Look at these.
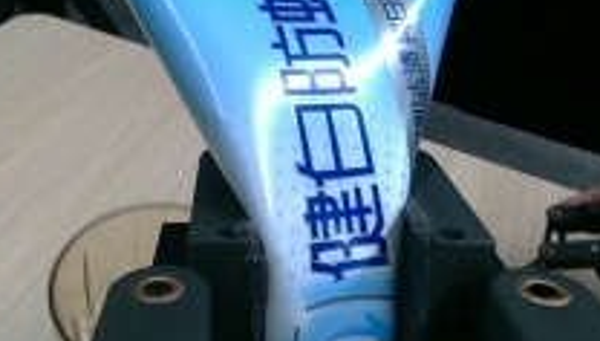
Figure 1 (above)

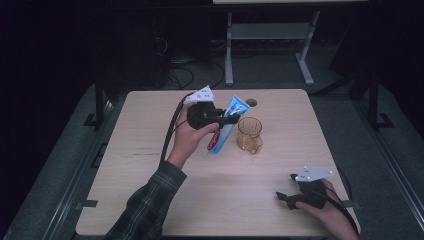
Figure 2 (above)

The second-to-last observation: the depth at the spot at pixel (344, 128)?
The picture puts the spot at pixel (344, 128) at a depth of 8.5 cm.
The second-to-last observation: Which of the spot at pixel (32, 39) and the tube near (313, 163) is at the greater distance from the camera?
Comparing the tube near (313, 163) and the spot at pixel (32, 39), the more distant object is the spot at pixel (32, 39).
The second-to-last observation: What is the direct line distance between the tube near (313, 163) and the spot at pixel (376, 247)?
The straight-line distance between the tube near (313, 163) and the spot at pixel (376, 247) is 1.4 cm.
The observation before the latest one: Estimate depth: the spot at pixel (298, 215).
In camera coordinates, the spot at pixel (298, 215) has a depth of 8.3 cm.
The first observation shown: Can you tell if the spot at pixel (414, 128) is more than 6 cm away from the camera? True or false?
True
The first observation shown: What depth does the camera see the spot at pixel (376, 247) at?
The camera's distance to the spot at pixel (376, 247) comes out to 8.5 cm.
